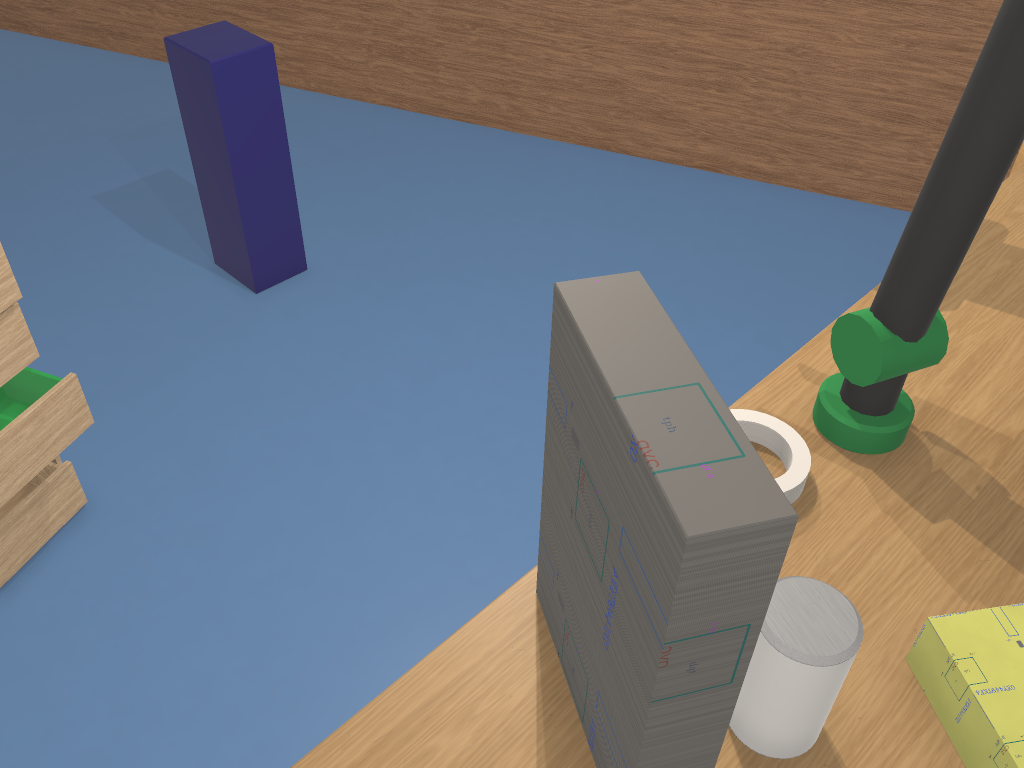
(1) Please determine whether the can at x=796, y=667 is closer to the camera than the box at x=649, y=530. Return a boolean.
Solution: false
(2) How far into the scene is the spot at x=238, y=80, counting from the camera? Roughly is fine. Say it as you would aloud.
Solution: two hundred nineteen centimetres
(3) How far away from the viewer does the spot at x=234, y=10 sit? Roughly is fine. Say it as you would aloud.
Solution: three hundred forty-five centimetres
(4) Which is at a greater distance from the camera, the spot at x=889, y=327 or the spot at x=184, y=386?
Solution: the spot at x=184, y=386
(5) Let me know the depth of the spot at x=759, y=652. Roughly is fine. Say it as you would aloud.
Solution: fifty-eight centimetres
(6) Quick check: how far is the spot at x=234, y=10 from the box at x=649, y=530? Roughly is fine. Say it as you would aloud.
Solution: three hundred fifty-two centimetres
